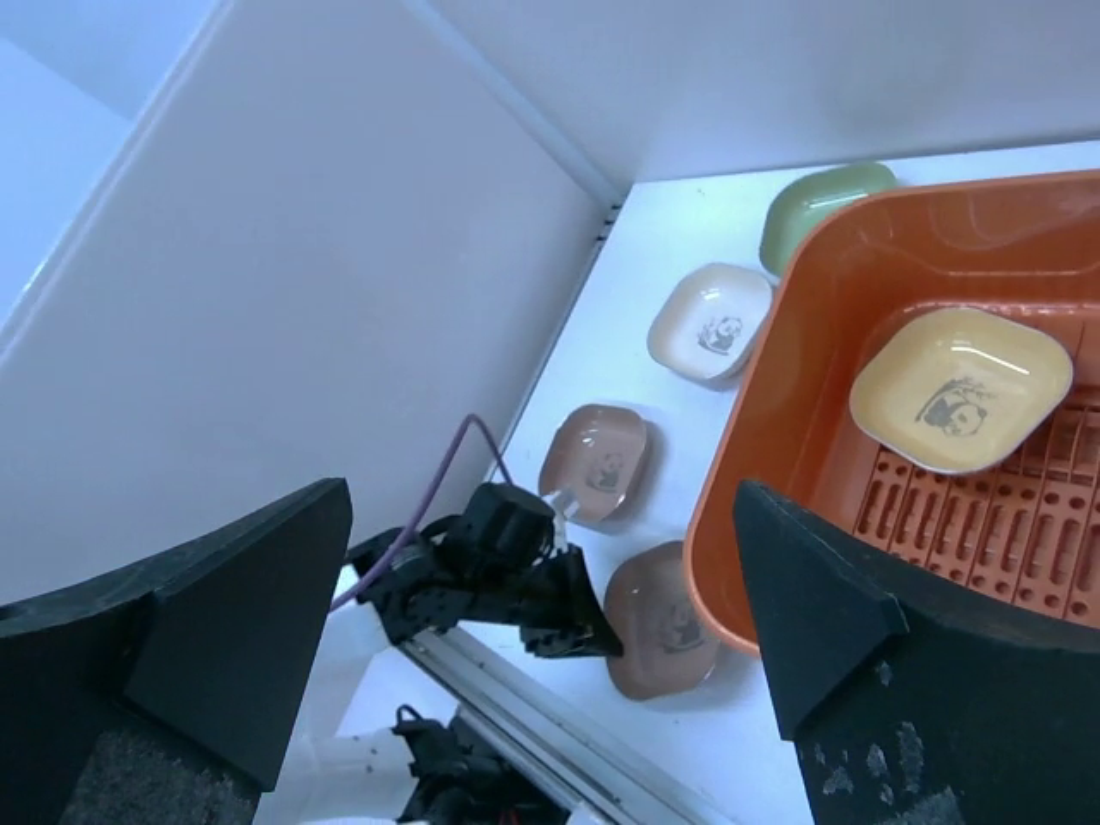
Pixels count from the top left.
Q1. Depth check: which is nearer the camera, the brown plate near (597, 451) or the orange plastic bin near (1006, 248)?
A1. The orange plastic bin, it seems.

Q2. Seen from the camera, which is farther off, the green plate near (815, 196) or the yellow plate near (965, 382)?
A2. My answer is the green plate.

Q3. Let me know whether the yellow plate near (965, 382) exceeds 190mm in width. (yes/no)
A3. No.

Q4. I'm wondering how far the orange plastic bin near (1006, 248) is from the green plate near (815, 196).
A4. Roughly 27.5cm in a straight line.

